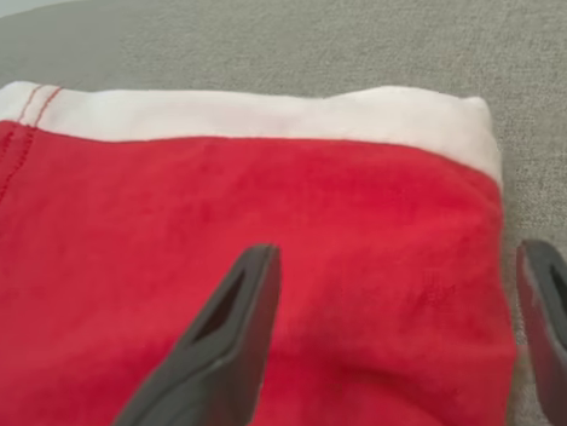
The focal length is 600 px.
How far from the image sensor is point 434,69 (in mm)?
221

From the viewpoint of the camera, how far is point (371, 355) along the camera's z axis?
122 millimetres

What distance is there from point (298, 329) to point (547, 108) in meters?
0.116

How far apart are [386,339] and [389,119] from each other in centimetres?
5.5

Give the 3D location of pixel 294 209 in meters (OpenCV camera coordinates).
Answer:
(0.003, -0.001, 0.144)

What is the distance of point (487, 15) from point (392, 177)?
0.444ft

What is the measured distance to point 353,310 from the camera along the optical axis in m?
0.126

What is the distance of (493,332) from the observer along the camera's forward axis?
0.409 feet

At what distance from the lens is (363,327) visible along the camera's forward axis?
12.4 centimetres

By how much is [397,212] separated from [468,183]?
0.060ft

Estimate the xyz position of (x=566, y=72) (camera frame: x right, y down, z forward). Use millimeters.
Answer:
(97, -49, 190)

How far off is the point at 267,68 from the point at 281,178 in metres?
0.136

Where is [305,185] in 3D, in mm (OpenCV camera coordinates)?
(5, -6, 145)

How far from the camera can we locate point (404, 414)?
0.389ft

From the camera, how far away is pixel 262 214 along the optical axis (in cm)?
14.7

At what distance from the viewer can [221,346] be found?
3.41 inches

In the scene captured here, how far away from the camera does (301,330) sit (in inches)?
4.99
